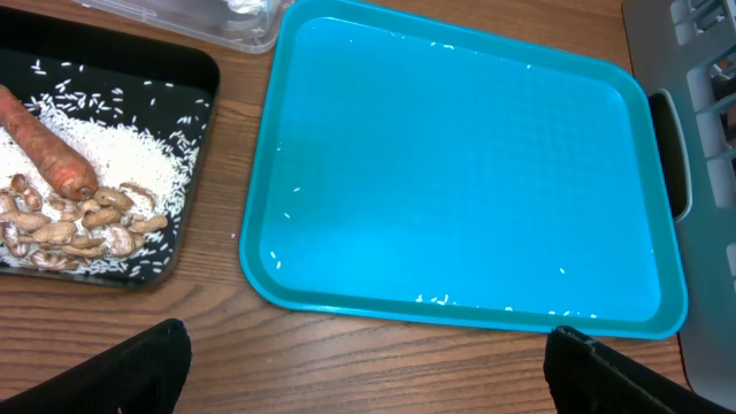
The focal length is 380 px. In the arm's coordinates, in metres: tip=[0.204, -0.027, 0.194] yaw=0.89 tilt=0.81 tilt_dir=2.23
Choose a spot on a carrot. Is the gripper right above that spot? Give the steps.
Carrot: pixel (52, 161)
Where the gripper would land: (305, 336)
Error right in the picture: about -0.181 m
Error up in the picture: about 0.112 m
Picture right, in the arm's axes = (cos(yaw), sin(yaw)) = (cos(0.89), sin(0.89)) = (0.629, 0.777)
Picture up, in the arm's axes = (-sin(yaw), cos(yaw)) = (-0.777, 0.629)
Move = error right * picture right + error up * picture up = -0.181 * (0.629, 0.777) + 0.112 * (-0.777, 0.629) = (-0.201, -0.070) m
Target = tip + move = (0.204, -0.027) + (-0.201, -0.070) = (0.003, -0.097) m
Distance to move = sqrt((-0.201)^2 + (-0.070)^2) = 0.213 m
Lined up (within 0.02 m)? 0.213 >= 0.02, so no
